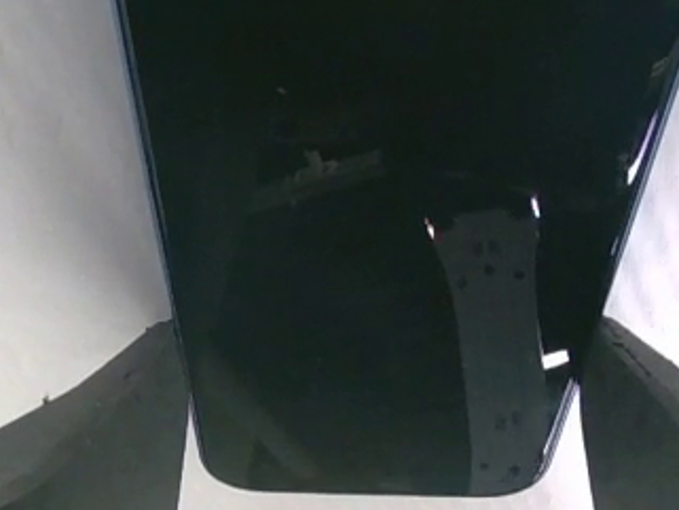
[request] As seen in the photo, which lies farther from the camera: pixel x=629, y=267 or pixel x=362, y=180?
[reply] pixel x=629, y=267
[request] What's the z-distance of pixel x=178, y=189 from the camera?
[reply] 11.8 centimetres
[request] Check whether the distance from the camera to pixel x=5, y=20 is below 5 centimetres.
[reply] no
[request] Depth to pixel x=417, y=159, please.
[reply] 11.2 centimetres
[request] Distance from camera to pixel x=536, y=318: does it exceed 25 centimetres?
[reply] no
[request] Between pixel x=629, y=267 and pixel x=178, y=189, what's the distance?
[reply] 7.9 centimetres
[request] Camera distance of pixel x=166, y=481?
[reply] 12.3 centimetres
